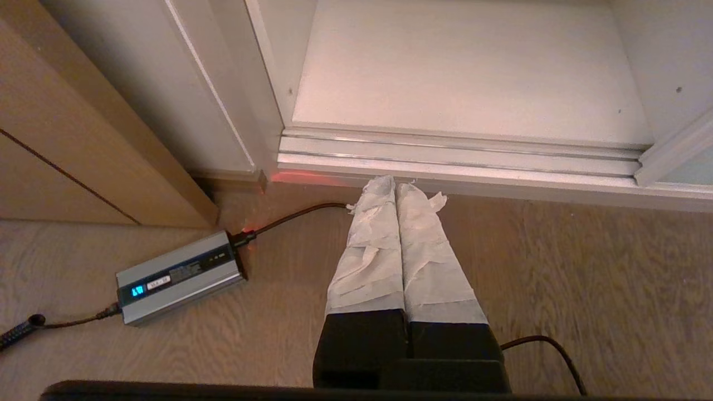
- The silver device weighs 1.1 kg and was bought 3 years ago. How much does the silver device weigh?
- The silver device weighs 1.1 kg.
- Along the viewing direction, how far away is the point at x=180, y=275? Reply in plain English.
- Around 678 mm.
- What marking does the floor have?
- The floor has a wood grain pattern.
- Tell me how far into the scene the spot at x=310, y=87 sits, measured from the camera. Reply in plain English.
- Somewhere near 831 mm.
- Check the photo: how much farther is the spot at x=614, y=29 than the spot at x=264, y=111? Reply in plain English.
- by 224 mm
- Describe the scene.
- Two dark gripper fingers with pale tape over their ends point towards an open white cabinet with a metal-railed front edge. A silver device with a small lit display and cables lies on the wooden floor to the left. A wooden panel stands in the upper left corner.
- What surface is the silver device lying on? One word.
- Floor
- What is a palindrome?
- A palindrome is a word or phrase that reads the same forwards and backwards.
